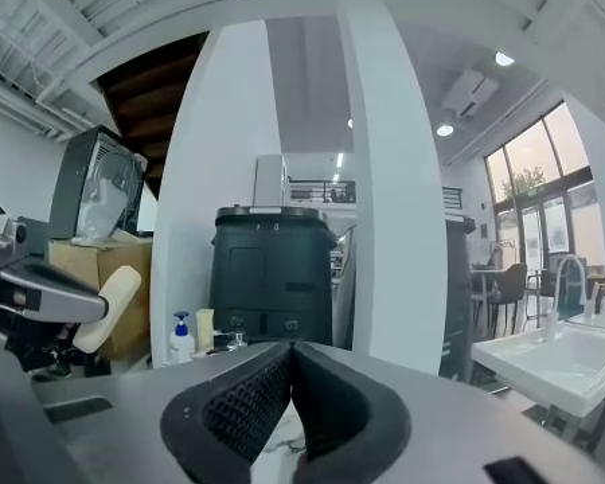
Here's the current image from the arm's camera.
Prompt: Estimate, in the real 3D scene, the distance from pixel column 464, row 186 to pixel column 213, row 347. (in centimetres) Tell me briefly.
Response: Somewhere around 693 centimeters.

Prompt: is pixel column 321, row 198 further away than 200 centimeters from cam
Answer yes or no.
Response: yes

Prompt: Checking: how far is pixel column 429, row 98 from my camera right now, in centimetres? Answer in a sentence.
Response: I'd say 415 centimeters.

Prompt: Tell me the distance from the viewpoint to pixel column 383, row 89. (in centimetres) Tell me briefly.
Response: Roughly 55 centimeters.

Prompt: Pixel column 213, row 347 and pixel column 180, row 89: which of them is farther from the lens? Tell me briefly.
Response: Farther: pixel column 180, row 89

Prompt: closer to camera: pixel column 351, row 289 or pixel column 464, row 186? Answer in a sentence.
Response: Pretty sure it's pixel column 351, row 289.

